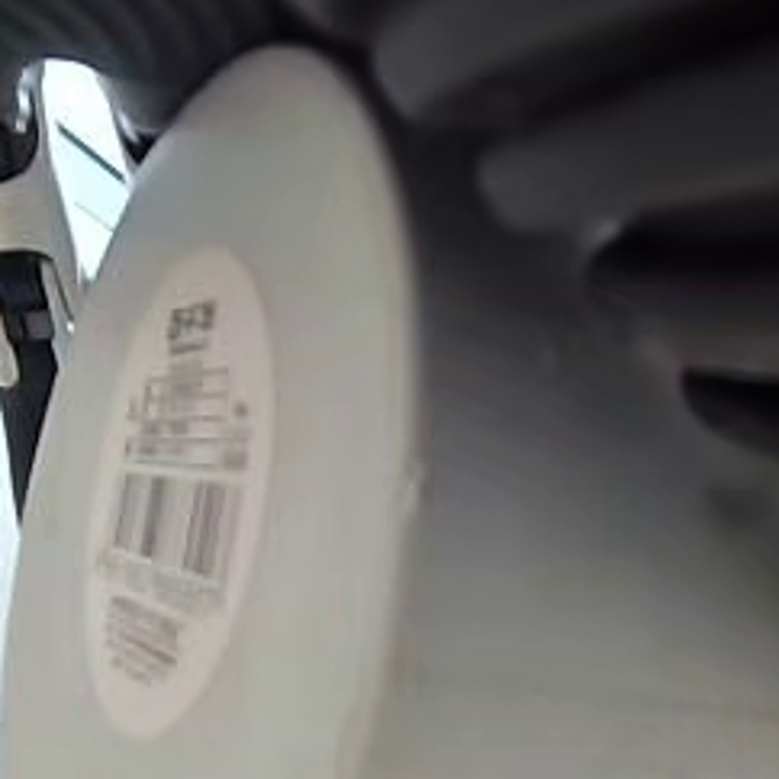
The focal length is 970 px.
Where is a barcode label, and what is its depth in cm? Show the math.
Location: (165, 484)
Opposite edges: (150, 740), (186, 255)
Apparent size = sqrt((186 - 150)^2 + (740 - 255)^2) = 486 px
Real size ≈ 4.1 cm
Depth = focal length * real size / apparent size = 970 * 4.1 / 486 = 8.2 cm
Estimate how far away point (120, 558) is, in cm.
8.8
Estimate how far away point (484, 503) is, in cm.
6.5
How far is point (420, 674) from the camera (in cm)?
6.3
